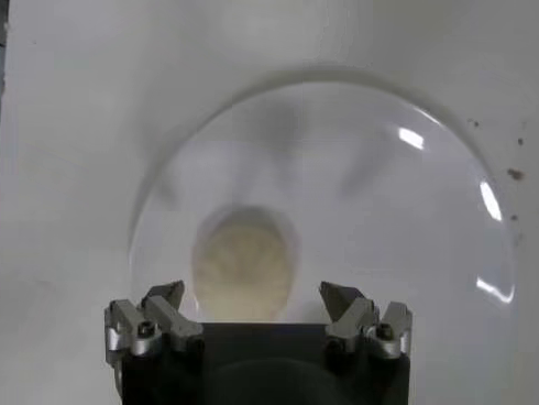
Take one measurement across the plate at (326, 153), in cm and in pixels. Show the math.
Actual size ≈ 30.7 cm
Edge pixels: (169, 160), (515, 290)
Apparent size = √((515 - 169)² + (290 - 160)²) = 370 px
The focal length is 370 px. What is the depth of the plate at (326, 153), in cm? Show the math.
Depth = focal length × actual size / apparent size = 370 × 30.7 / 370 = 30.7 cm
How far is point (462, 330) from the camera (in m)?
0.31
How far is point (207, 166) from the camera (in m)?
0.29
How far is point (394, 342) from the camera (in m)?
0.15
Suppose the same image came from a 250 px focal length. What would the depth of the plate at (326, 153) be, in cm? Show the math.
Depth = focal length × actual size / apparent size = 250 × 30.7 / 370 = 20.7 cm
